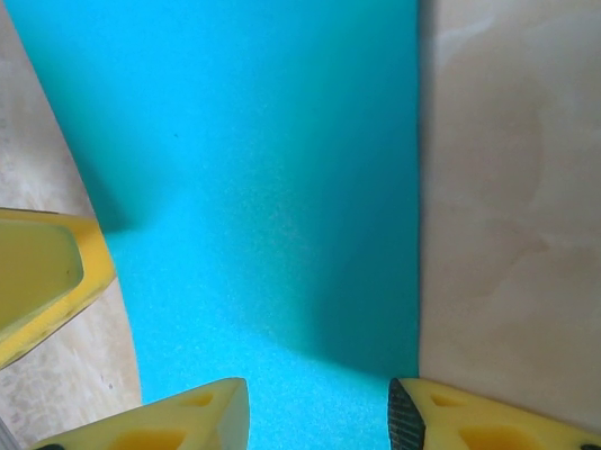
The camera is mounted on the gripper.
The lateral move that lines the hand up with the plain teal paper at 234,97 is 2 cm to the left.
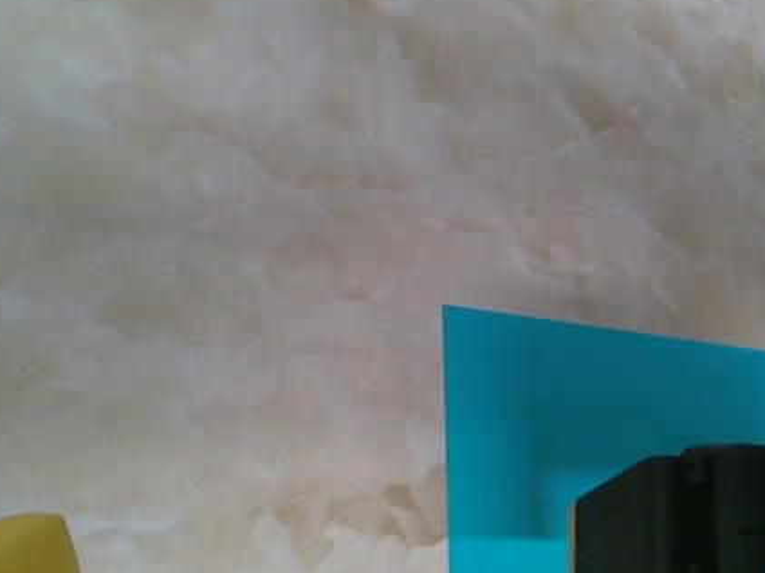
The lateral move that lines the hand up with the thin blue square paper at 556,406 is 5 cm to the right.
